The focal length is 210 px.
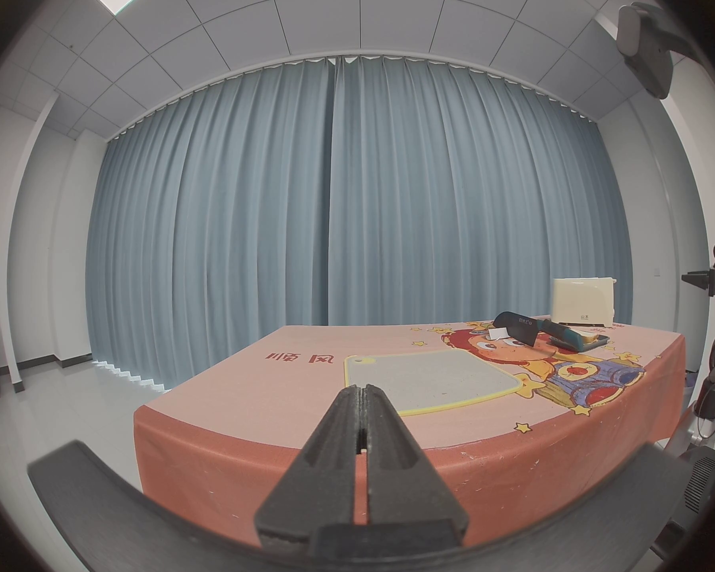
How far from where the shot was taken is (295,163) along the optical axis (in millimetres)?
1193

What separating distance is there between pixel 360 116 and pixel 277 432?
5.418 ft

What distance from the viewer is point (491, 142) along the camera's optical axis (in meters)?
1.164

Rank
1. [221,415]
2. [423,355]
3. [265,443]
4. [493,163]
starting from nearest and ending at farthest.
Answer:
1. [265,443]
2. [221,415]
3. [423,355]
4. [493,163]

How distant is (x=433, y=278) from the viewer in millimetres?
1185

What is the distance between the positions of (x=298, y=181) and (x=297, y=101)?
0.693m

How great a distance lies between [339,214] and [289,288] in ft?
1.761

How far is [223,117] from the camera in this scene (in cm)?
120.3

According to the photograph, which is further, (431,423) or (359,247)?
(359,247)

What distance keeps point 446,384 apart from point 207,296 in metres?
1.516

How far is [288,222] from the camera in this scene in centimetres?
119.3

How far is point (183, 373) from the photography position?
1.253 metres

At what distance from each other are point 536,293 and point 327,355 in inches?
60.58

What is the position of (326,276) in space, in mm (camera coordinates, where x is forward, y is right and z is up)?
(1199, -180, 55)

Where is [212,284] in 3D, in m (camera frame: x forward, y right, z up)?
(1.241, -0.999, 0.011)

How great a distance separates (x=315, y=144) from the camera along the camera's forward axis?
3.875 feet

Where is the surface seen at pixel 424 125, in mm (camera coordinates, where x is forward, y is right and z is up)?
(1189, 477, 1132)

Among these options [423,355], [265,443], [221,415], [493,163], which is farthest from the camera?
[493,163]

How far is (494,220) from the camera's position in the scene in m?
1.187

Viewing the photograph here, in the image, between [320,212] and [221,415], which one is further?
[320,212]

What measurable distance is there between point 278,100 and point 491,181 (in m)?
1.687

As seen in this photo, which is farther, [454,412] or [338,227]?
[338,227]

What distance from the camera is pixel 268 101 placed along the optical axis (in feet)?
3.900
